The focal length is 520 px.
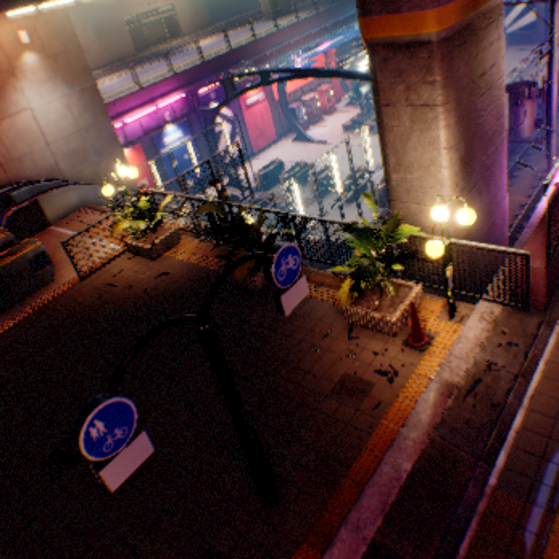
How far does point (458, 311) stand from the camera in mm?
9173

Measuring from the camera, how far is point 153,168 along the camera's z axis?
24654 millimetres

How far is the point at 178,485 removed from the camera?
774 cm

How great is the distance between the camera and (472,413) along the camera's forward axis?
24.6 feet

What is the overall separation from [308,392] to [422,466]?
2185 mm

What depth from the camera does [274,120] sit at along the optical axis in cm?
3618

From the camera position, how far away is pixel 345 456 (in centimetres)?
742

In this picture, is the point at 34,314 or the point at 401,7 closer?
the point at 401,7

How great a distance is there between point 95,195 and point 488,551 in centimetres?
1568

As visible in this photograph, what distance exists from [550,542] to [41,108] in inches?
824

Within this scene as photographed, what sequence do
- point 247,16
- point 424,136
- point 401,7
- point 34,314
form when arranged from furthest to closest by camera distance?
point 247,16
point 34,314
point 424,136
point 401,7

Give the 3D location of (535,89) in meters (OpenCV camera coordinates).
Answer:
(7.71, -5.73, 14.70)

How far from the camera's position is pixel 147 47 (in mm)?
51985

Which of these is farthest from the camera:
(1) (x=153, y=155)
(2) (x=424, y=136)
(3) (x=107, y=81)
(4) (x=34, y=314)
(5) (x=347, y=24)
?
(3) (x=107, y=81)

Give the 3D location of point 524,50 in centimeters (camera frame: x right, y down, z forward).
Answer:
(2117, -1976, 4190)

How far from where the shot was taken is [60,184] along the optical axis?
18733mm

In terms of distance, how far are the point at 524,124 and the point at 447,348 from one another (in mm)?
10376

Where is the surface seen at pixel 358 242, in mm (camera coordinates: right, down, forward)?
(1388, -672, 8901)

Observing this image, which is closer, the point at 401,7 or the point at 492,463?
the point at 492,463

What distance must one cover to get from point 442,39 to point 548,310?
4.93 metres

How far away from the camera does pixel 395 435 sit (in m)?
7.48

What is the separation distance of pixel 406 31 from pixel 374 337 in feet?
16.8

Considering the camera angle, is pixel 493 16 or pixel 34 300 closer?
pixel 493 16
